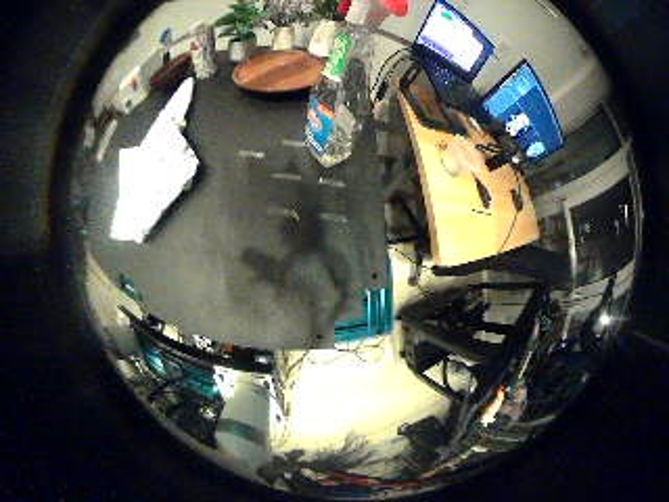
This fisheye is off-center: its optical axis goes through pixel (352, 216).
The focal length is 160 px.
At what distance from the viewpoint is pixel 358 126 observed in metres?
0.196

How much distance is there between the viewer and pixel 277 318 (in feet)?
0.596

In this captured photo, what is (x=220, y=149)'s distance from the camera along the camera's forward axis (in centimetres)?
21.9

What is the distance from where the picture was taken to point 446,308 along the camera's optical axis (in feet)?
3.110

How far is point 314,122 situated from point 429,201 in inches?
12.12

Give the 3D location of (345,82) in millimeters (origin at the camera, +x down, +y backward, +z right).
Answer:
(-142, -142, -13)

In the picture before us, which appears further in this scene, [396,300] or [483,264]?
[396,300]

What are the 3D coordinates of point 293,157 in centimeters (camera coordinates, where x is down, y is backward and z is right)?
(-9.7, -26.2, -11.5)

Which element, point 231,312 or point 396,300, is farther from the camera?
point 396,300

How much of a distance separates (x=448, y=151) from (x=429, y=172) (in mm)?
88

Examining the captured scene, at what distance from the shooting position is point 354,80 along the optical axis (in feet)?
0.473

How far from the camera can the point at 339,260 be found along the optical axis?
23.8 centimetres

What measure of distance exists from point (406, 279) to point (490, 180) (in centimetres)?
91.9

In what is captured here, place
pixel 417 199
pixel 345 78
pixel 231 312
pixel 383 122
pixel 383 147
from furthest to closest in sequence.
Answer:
pixel 417 199 → pixel 383 147 → pixel 383 122 → pixel 231 312 → pixel 345 78

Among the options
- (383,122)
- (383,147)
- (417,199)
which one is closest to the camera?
(383,122)

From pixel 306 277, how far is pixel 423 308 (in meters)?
1.284

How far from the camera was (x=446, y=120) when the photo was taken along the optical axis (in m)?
0.533

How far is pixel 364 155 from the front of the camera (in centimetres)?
31.2

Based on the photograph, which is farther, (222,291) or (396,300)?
(396,300)

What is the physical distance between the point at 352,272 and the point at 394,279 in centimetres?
101.6

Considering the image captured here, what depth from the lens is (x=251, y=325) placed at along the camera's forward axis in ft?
0.543

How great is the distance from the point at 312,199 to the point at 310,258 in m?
0.093

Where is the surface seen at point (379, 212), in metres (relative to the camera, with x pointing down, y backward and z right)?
(0.000, -0.285, 0.040)
